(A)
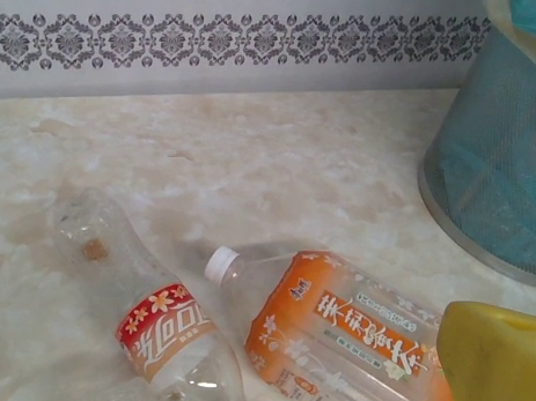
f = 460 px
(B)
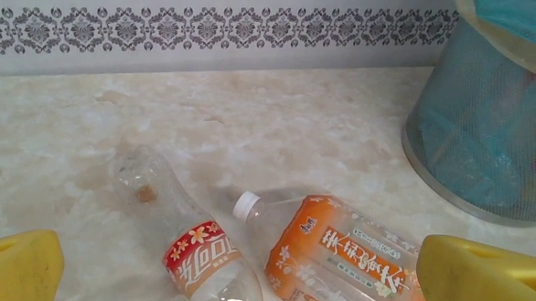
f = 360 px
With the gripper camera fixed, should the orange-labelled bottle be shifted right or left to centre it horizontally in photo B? left
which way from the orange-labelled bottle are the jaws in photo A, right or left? left
